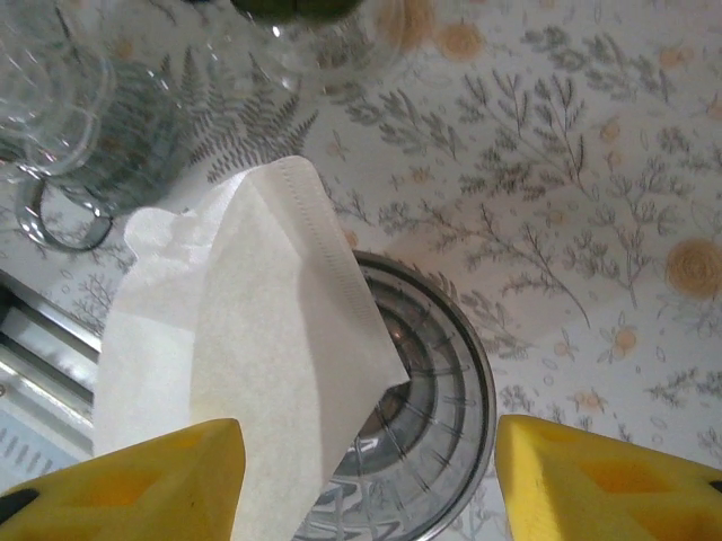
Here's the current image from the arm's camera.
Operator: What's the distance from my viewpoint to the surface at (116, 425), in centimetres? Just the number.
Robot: 13.4
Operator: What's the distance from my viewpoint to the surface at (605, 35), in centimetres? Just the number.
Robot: 29.6
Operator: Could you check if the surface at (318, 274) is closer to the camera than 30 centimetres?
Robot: Yes
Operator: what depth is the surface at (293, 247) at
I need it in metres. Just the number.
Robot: 0.123
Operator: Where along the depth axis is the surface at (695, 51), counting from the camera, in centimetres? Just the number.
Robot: 29.0
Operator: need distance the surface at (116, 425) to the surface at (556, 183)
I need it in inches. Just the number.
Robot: 11.2
